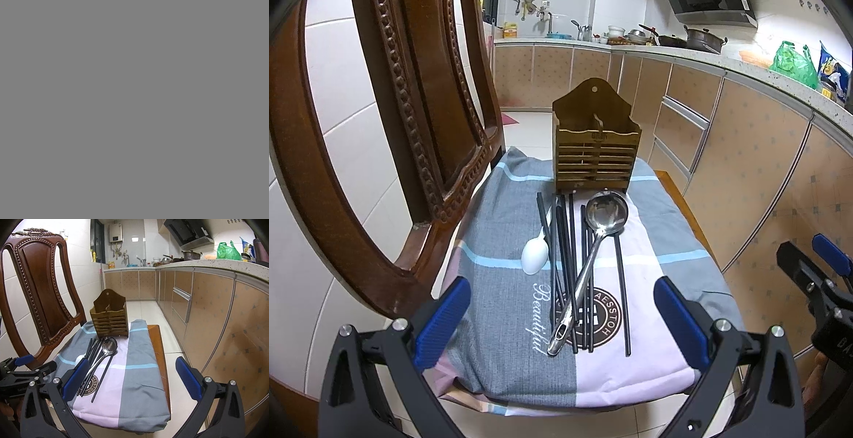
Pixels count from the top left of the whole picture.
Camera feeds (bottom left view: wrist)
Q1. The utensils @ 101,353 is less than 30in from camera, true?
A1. Yes

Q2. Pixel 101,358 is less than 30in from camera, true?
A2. Yes

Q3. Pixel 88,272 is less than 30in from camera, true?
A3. No

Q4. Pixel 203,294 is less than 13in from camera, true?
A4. No

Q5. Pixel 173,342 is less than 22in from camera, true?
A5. No

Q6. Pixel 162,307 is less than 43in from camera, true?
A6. No

